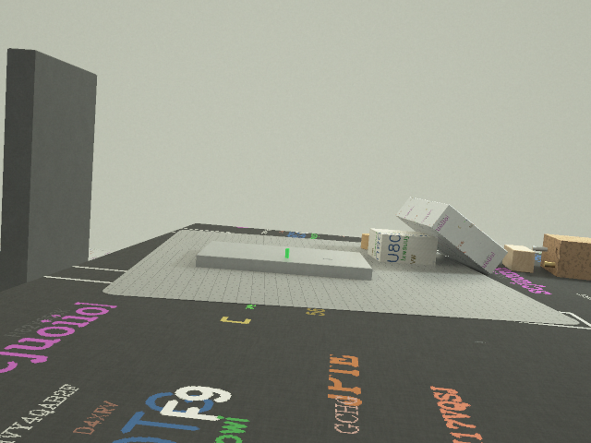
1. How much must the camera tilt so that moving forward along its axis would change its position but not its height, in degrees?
about 5°
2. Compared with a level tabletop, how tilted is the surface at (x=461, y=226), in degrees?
about 90°
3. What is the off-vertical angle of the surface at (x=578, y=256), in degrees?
about 0°
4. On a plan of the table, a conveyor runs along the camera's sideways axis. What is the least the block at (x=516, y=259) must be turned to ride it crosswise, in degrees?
about 9°
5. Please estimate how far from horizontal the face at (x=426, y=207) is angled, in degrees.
about 57°
